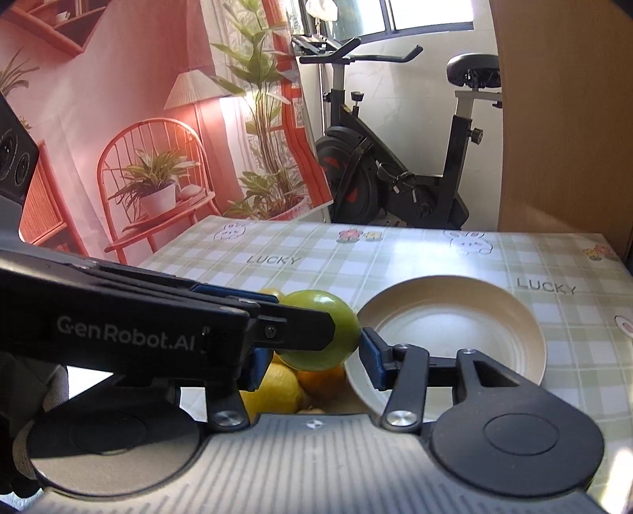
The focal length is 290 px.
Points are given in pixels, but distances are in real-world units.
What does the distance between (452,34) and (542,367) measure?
48.71 inches

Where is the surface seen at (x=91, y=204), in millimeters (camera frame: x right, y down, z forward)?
(-718, -192, 751)

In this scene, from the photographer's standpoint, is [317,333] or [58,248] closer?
[317,333]

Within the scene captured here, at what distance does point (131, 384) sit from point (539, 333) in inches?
12.02

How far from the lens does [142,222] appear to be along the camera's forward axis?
35.14 inches

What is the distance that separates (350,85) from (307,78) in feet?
0.759

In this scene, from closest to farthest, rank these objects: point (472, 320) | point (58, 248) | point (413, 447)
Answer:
1. point (413, 447)
2. point (472, 320)
3. point (58, 248)

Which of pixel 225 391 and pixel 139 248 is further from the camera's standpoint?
pixel 139 248

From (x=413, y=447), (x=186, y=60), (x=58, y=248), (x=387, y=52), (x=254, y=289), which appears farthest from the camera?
(x=387, y=52)

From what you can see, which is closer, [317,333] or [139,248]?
[317,333]

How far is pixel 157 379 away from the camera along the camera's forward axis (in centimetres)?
7.1

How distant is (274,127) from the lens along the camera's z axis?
1162mm

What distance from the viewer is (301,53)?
1.031 m

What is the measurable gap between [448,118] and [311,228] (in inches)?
39.29

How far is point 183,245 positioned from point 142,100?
59.2 centimetres

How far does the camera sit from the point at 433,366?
89 millimetres

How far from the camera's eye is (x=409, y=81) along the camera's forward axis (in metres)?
1.114

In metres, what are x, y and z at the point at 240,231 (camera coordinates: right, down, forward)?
(-0.151, -0.068, 0.605)

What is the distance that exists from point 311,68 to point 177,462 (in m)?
1.742

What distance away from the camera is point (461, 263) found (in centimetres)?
37.9

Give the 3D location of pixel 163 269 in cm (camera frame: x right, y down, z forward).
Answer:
(-28.8, 1.0, 52.2)

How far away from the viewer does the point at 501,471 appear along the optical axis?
0.112 feet

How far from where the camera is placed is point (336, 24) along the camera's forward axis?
4.323 feet
